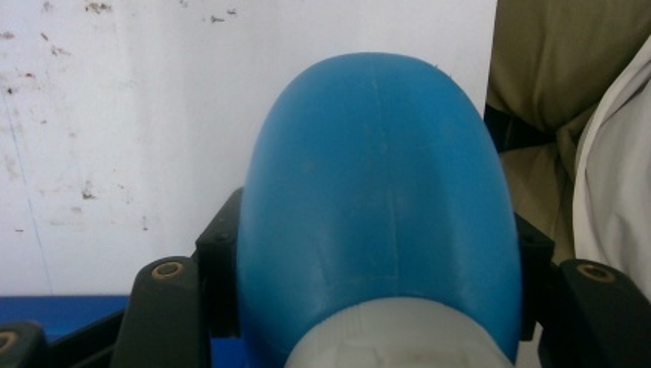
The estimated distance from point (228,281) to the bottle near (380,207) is 41 mm.
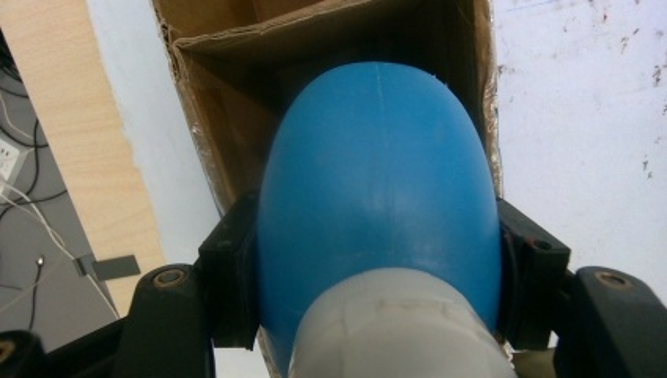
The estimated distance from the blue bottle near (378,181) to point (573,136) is 272 mm.
